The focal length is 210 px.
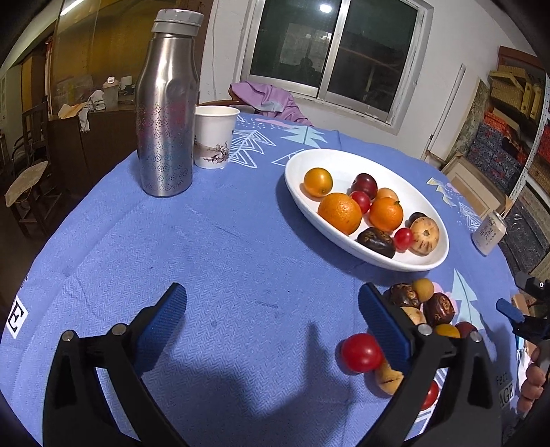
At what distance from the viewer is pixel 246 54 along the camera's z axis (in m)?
1.064

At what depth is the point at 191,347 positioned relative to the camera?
0.402 ft

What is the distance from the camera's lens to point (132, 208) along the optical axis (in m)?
0.203

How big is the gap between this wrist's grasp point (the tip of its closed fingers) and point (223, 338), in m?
0.057

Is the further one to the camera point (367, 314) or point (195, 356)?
point (195, 356)

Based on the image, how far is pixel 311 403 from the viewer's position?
0.348 feet

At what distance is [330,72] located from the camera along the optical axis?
108.8 cm

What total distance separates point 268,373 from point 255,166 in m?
0.277

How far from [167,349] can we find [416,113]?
66.38 inches

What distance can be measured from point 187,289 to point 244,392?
0.297 ft

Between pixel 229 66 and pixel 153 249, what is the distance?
1.353m

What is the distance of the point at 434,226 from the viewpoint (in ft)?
0.696

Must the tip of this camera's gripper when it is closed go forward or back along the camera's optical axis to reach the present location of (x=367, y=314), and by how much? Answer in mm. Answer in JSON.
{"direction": "back", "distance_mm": 34}

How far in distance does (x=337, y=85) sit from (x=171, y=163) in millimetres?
1418

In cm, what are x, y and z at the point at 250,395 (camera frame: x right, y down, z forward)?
(-1.4, 11.1, 10.6)

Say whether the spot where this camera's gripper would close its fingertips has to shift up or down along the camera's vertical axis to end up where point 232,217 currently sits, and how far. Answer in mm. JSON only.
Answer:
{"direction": "up", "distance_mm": 45}

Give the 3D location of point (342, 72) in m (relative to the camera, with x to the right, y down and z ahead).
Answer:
(0.477, -1.040, 1.085)

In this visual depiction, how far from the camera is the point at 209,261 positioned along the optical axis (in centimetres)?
18.0

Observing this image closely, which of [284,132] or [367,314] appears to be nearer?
[367,314]

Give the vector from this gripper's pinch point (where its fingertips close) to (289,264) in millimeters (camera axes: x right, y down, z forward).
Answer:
(17, 1, 65)

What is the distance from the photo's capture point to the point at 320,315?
162mm

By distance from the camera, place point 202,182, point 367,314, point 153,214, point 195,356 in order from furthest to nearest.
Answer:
point 202,182 > point 153,214 > point 195,356 > point 367,314

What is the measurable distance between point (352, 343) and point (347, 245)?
87mm

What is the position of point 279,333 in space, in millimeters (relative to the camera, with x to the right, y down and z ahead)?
(6, 81, 145)

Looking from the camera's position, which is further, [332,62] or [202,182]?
[332,62]

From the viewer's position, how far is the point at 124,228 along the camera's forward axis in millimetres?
180

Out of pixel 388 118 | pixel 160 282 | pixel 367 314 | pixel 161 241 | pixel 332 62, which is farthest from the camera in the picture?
pixel 388 118
